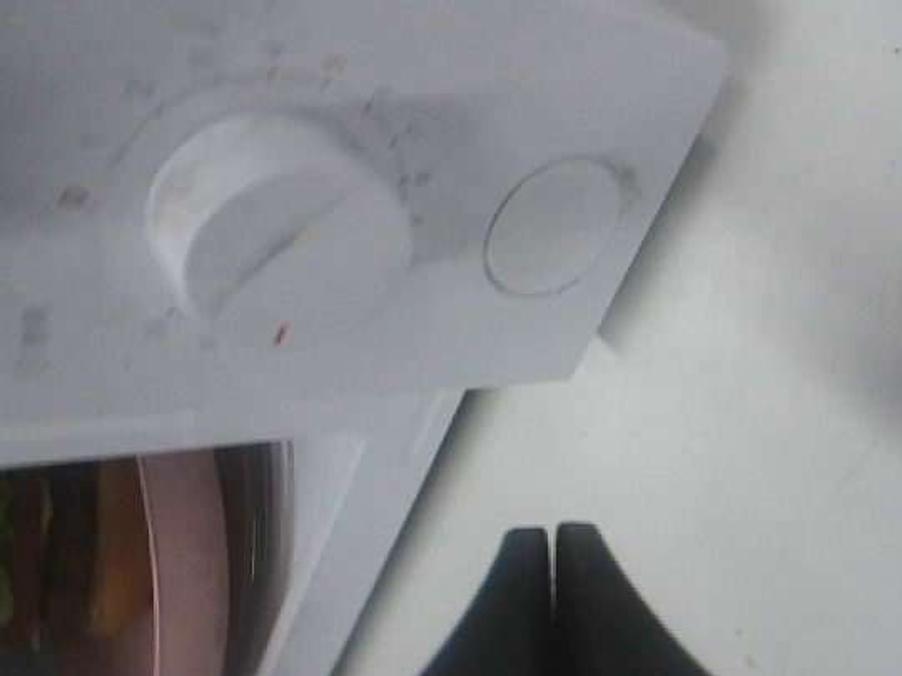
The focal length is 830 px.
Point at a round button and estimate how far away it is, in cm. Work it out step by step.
Position in the image: (558, 226)
Endpoints: (510, 292), (595, 162)
Span in pixels = sqrt((595 - 510)^2 + (292 - 162)^2) = 155 px
True span: about 3.2 cm
Depth = focal length * true span / span in pixels = 830 * 3.2 / 155 = 17.1 cm
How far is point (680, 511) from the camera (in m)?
0.209
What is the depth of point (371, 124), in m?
0.133
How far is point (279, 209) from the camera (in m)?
0.118
